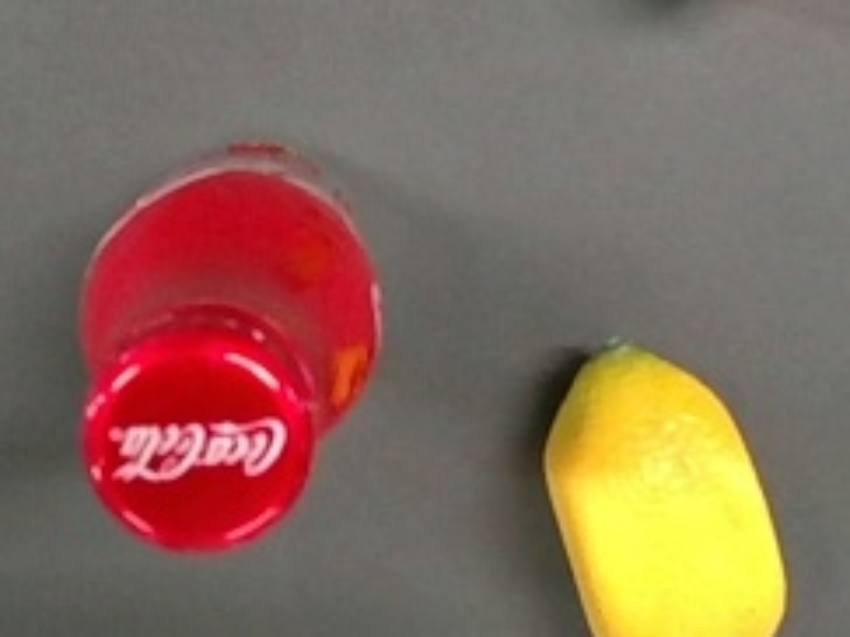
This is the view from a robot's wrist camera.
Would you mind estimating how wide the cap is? ~2.6 centimeters
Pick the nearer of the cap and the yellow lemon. the cap
